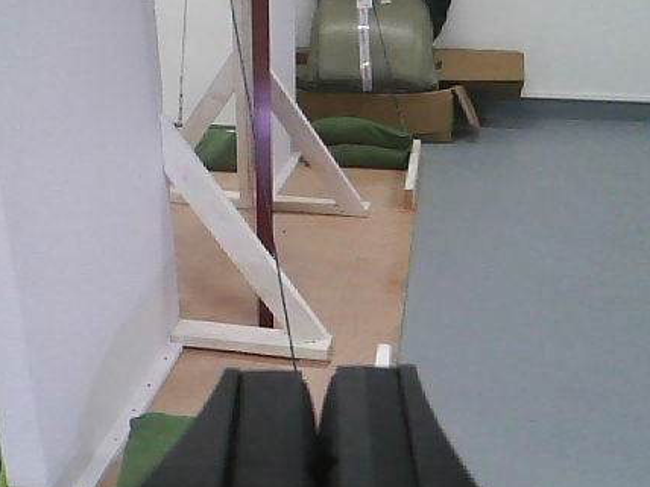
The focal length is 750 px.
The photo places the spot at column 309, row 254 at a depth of 232cm.
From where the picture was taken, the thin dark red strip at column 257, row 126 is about 166cm away.
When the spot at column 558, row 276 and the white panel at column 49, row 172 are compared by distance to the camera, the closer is the white panel at column 49, row 172.
